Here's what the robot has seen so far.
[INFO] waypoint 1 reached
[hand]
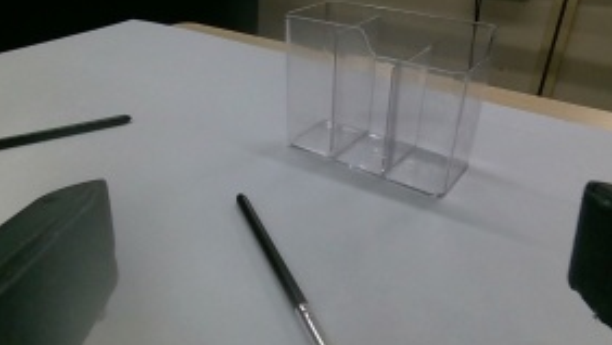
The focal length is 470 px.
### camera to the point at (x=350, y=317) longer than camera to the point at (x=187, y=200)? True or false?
false

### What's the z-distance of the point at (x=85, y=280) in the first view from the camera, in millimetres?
75

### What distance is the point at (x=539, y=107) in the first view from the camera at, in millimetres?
485

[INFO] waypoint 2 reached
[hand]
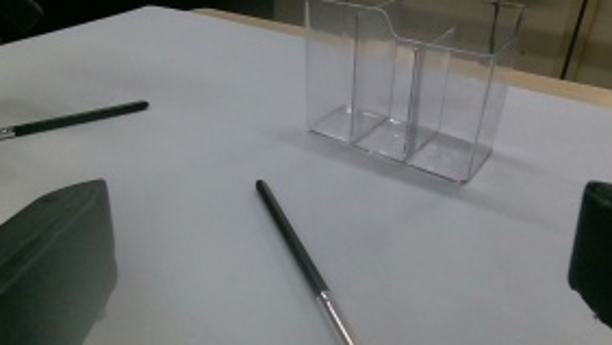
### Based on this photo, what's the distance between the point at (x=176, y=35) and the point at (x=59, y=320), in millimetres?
544

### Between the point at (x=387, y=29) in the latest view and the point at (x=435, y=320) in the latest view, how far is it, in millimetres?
166

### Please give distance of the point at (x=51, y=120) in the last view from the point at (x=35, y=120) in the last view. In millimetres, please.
23

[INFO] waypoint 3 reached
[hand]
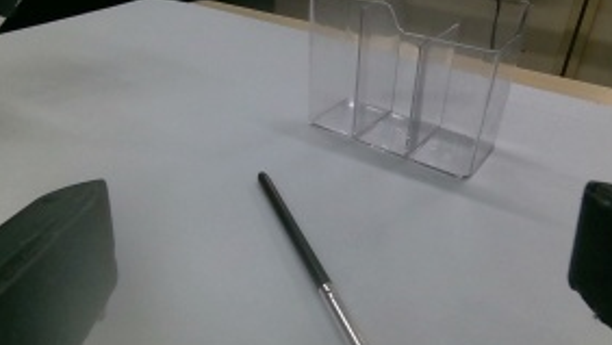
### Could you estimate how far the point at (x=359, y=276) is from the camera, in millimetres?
230

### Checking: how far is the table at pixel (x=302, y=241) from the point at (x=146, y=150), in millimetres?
146

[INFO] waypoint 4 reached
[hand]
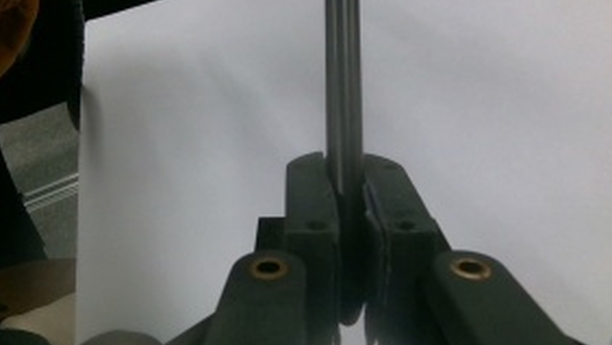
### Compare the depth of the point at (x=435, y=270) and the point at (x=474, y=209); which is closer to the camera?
point at (x=435, y=270)

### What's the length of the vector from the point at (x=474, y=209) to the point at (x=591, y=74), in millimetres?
127

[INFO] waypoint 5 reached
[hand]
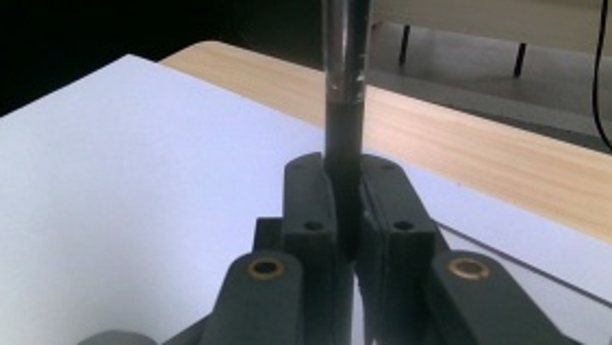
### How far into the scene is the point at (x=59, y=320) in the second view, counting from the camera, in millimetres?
67

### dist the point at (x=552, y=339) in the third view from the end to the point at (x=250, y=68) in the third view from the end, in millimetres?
344

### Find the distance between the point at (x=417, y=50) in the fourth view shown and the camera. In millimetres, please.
328

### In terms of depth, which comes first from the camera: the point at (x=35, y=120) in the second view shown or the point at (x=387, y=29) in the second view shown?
point at (x=387, y=29) in the second view shown

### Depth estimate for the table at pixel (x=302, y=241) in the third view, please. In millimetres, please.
242

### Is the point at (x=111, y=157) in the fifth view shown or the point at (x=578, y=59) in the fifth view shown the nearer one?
point at (x=111, y=157) in the fifth view shown

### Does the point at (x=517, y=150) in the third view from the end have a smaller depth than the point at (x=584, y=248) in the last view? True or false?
false

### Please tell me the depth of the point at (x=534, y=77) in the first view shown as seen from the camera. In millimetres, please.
1414

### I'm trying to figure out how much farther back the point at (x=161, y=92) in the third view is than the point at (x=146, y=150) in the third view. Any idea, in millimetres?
82

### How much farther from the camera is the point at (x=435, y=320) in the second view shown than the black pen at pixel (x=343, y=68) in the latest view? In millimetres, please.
134

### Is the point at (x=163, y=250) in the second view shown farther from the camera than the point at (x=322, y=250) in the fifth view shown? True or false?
true

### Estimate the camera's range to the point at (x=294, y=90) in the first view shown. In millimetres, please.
338

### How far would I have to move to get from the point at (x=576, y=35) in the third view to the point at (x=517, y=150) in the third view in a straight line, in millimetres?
1222

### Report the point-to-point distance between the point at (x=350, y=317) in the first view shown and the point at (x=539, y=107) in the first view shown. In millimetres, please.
368

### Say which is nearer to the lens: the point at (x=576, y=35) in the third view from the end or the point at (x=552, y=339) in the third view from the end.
point at (x=552, y=339) in the third view from the end

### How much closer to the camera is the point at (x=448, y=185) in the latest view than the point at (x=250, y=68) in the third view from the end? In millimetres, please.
166

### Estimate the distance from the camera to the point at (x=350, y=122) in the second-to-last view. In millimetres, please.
102

